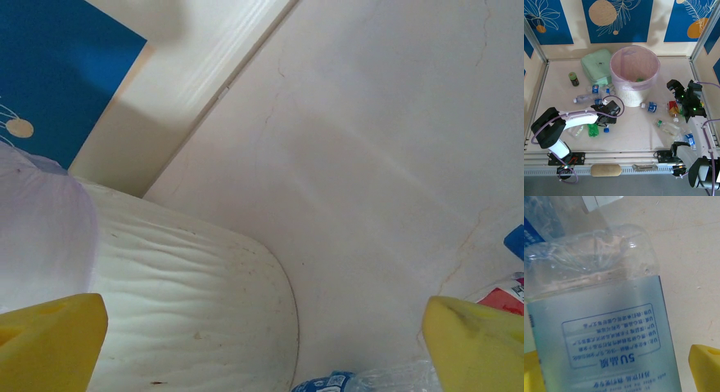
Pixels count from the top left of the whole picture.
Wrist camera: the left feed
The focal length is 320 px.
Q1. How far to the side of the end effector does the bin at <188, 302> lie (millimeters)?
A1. 51 mm left, approximately.

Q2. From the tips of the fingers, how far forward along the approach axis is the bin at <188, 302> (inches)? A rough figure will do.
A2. The bin at <188, 302> is 4 in ahead.

